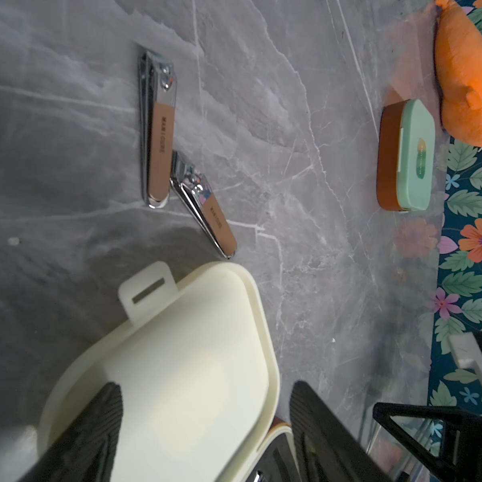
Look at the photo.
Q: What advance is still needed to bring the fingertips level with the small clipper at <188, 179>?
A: 6.0 centimetres
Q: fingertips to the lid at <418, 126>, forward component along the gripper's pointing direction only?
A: 25.0 centimetres
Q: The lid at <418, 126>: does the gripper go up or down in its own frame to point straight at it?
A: Up
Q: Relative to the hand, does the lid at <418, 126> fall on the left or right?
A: Right
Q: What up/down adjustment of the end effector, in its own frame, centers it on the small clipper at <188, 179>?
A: 5.6 centimetres up
